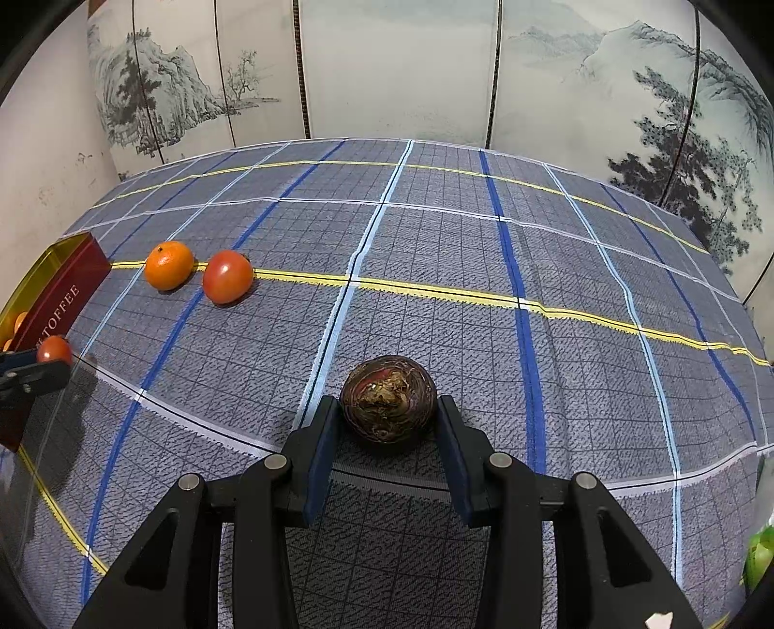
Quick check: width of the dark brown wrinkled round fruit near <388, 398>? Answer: 3.6 cm
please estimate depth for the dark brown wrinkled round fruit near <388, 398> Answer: 10.2 cm
